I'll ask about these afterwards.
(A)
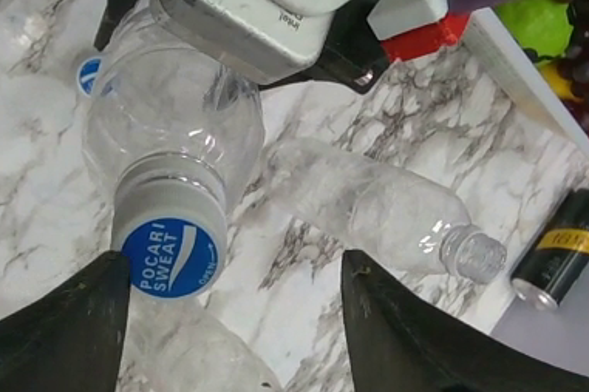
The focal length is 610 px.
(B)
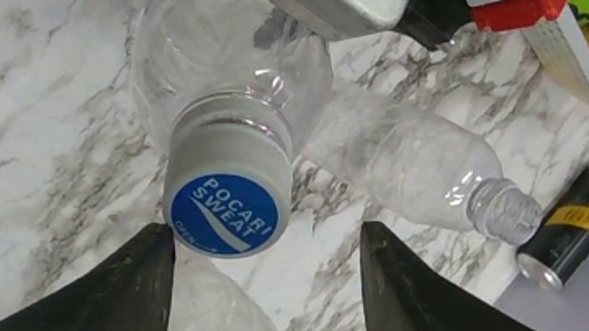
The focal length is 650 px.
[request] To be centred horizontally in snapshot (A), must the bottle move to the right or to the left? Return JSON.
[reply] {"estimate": "right"}
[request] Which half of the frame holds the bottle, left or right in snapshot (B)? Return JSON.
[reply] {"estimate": "right"}
